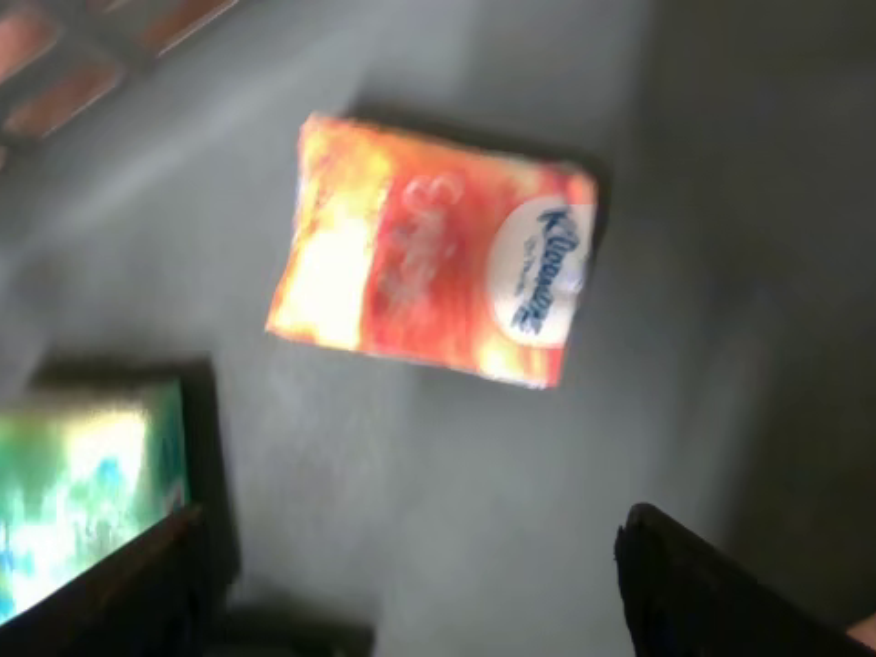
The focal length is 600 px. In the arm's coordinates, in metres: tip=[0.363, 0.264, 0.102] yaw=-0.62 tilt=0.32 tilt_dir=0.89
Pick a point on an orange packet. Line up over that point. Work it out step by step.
Orange packet: at (433, 280)
Spot straight below the gripper: (402, 408)
Gap right in the image ~ 0.007 m
Gap up in the image ~ 0.039 m
Image right, in the arm's axes = (cos(yaw), sin(yaw)) = (cos(-0.62), sin(-0.62)) = (0.814, -0.581)
Image up, in the arm's axes = (-sin(yaw), cos(yaw)) = (0.581, 0.814)
Move = gap right * image right + gap up * image up = 0.007 * (0.814, -0.581) + 0.039 * (0.581, 0.814) = (0.028, 0.028) m
Target = tip + move = (0.363, 0.264) + (0.028, 0.028) = (0.391, 0.292) m
Length of the move = sqrt(0.028**2 + 0.028**2) = 0.040 m
Lined up before moving (within 0.02 m)? 0.040 >= 0.02, so no
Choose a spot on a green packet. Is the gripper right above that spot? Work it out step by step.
Green packet: at (75, 449)
Spot straight below the gripper: (402, 408)
Gap right in the image ~ -0.083 m
Gap up in the image ~ -0.005 m
Image right, in the arm's axes = (cos(yaw), sin(yaw)) = (cos(-0.62), sin(-0.62)) = (0.814, -0.581)
Image up, in the arm's axes = (-sin(yaw), cos(yaw)) = (0.581, 0.814)
Move = gap right * image right + gap up * image up = -0.083 * (0.814, -0.581) + (-0.005) * (0.581, 0.814) = (-0.070, 0.044) m
Target = tip + move = (0.363, 0.264) + (-0.070, 0.044) = (0.293, 0.308) m
Length of the move = sqrt((-0.070)**2 + 0.044**2) = 0.083 m
Lined up (within 0.02 m)? 0.083 >= 0.02, so no
